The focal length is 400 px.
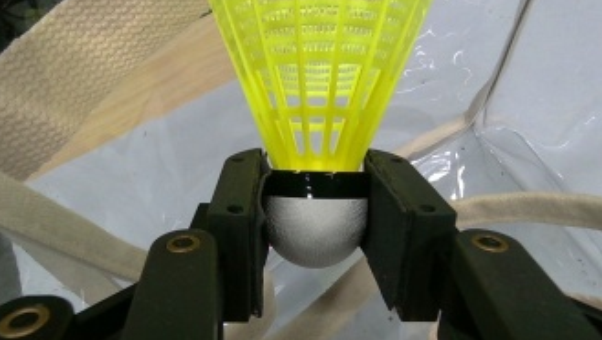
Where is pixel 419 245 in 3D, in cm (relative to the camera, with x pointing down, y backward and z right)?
(1.5, -7.6, 2.3)

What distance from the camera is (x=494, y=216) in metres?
0.120

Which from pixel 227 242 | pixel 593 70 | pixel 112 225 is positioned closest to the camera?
pixel 227 242

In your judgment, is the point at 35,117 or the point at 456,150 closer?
the point at 35,117

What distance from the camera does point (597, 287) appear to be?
0.200 metres

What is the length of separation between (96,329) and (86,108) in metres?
0.069

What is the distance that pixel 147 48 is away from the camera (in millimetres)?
119

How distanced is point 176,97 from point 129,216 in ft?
0.301

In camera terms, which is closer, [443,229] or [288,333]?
[443,229]

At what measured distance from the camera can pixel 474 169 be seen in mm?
234

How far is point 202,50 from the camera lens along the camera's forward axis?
0.983ft

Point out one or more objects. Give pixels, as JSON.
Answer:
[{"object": "yellow skirt", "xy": [321, 53]}]

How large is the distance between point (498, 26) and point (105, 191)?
29.0 cm

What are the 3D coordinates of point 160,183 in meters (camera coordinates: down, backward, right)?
(0.009, -0.249, -0.090)

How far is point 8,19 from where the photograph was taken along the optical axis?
123.2 cm

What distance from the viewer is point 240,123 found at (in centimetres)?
26.4

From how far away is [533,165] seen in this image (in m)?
0.234

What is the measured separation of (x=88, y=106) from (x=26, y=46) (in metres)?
0.021
